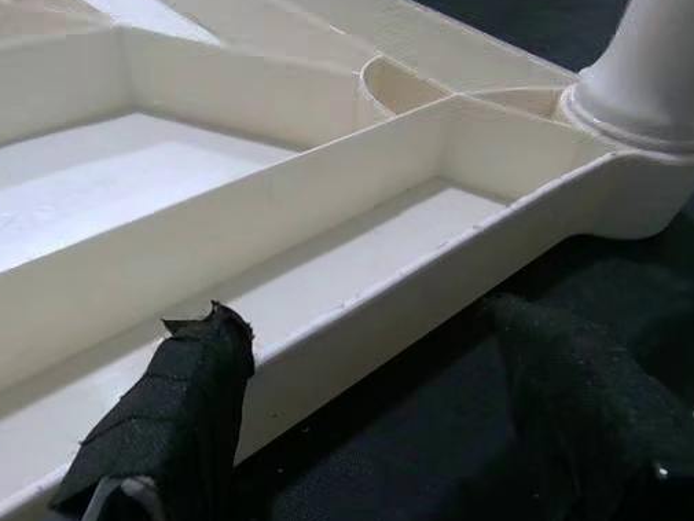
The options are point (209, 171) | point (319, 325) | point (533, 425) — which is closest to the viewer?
point (533, 425)

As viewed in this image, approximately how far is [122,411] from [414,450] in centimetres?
8.4

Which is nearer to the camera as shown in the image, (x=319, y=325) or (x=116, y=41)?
(x=319, y=325)

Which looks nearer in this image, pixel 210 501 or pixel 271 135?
pixel 210 501

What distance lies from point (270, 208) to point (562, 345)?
108 mm

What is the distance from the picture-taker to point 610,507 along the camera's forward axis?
0.063 metres

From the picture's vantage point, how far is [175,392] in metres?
0.072

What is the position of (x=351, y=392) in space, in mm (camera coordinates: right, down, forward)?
(1, 34, 144)

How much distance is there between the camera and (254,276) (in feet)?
0.561

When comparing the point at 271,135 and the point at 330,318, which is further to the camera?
the point at 271,135

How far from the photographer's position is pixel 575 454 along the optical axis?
7.2 cm

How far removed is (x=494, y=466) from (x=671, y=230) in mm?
129

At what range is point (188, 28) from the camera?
0.954ft

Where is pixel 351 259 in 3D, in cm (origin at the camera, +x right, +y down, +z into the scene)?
(0.1, 0.0, 18.1)

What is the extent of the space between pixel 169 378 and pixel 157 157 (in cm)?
15.8

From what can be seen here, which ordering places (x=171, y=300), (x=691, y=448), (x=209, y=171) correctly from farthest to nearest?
(x=209, y=171) → (x=171, y=300) → (x=691, y=448)

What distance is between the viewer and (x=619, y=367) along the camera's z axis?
0.242 ft

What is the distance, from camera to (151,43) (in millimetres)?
228

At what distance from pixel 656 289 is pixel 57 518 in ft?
0.606

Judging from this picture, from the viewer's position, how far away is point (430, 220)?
0.198 meters

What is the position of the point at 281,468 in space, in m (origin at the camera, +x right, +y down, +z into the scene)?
(-0.015, 0.048, 0.127)

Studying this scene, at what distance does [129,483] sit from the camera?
5.9cm

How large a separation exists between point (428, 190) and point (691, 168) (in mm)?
85
